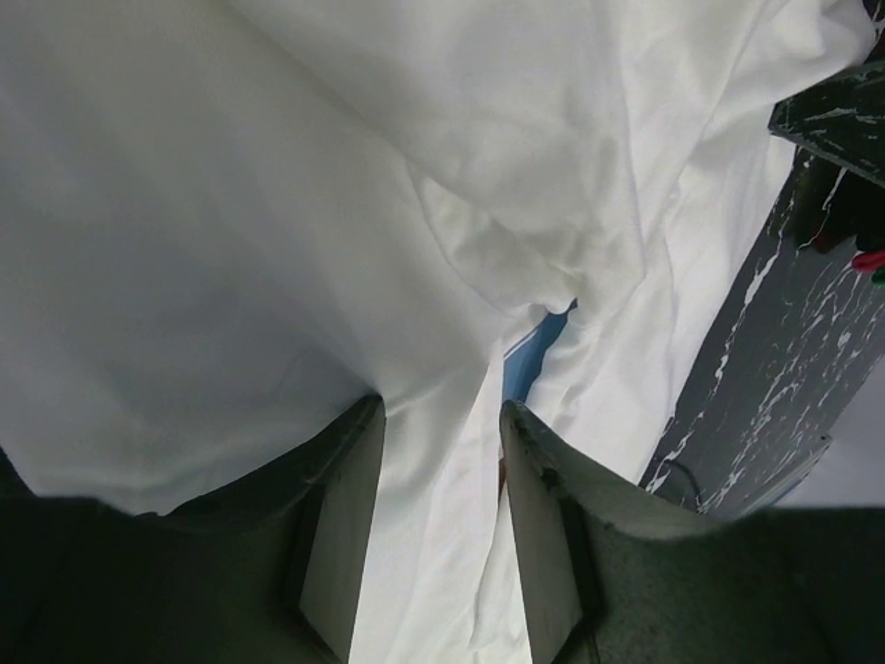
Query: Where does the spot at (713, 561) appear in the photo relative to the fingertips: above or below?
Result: Below
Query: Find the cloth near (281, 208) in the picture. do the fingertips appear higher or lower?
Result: Lower
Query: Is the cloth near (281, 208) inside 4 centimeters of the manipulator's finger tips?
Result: No
